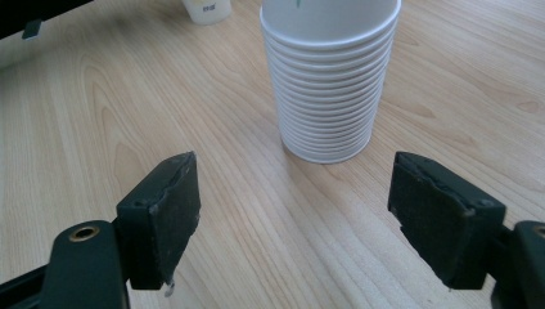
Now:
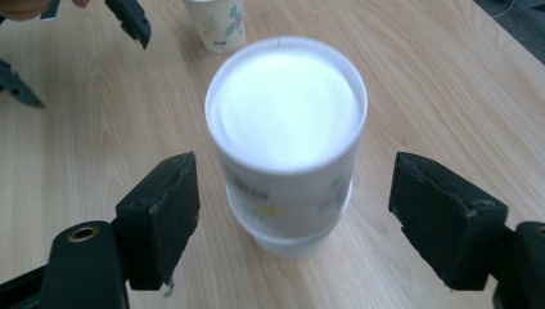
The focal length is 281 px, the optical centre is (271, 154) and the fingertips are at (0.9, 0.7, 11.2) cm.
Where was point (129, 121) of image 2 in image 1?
[128, 93]
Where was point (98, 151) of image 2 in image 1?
[98, 125]
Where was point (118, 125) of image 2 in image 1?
[117, 99]
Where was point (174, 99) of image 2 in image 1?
[174, 68]
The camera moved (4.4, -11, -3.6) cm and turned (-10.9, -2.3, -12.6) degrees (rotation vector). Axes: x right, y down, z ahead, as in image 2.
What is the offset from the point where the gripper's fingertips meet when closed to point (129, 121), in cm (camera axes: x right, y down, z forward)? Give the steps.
Same point in image 1: (128, 93)
Lens distortion: small
Without the rotation = (128, 93) rotated by (10.9, 2.3, 12.6) degrees = (156, 5)
Parallax in y = 5 - 121 = -116 px
Pixels from centre = 5 - 154 = -149 px
Depth = (focal length * move down - pixels from centre * move ahead) / parallax = (281 * (-11) - (-149) * (-3.6)) / (-116) = (-3091 - 536.4) / (-116) = -3627.4 / (-116) = 31.3 cm
Right of the camera: about -16.1 cm
Down from the camera: about -3.7 cm
From the fingertips = (right, down, depth) - fingertips = (-16.1, -3.7, 31.3) - (0.9, 0.7, 11.2) = (-17.0, -4.4, 20.1) cm
Would the fingertips close on that exact spot? no
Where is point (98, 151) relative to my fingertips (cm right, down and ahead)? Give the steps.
Same point in image 1: (98, 125)
Lens distortion: small
Without the rotation = (98, 125) rotated by (10.9, 2.3, 12.6) degrees = (121, 33)
Parallax in y = 33 - 151 = -118 px
Pixels from centre = 33 - 154 = -121 px
Depth = (focal length * move down - pixels from centre * move ahead) / parallax = (281 * (-11) - (-121) * (-3.6)) / (-118) = (-3091 - 435.6) / (-118) = -3526.6 / (-118) = 29.9 cm
Right of the camera: about -18.7 cm
Down from the camera: about -0.3 cm
From the fingertips = (right, down, depth) - fingertips = (-18.7, -0.3, 29.9) - (0.9, 0.7, 11.2) = (-19.6, -1.0, 18.7) cm
Would the fingertips close on that exact spot? no
